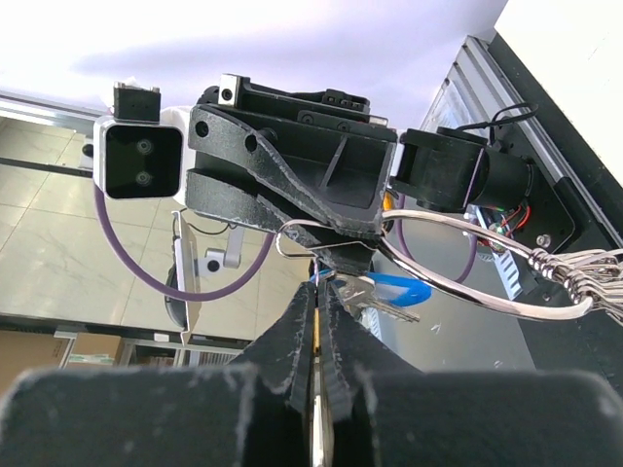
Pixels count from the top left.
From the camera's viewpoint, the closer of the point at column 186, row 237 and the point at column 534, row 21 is the point at column 534, row 21.
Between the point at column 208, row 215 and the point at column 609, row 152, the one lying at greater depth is the point at column 609, row 152.
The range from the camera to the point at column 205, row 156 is 216 millimetres.
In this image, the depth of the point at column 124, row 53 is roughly 656 millimetres.
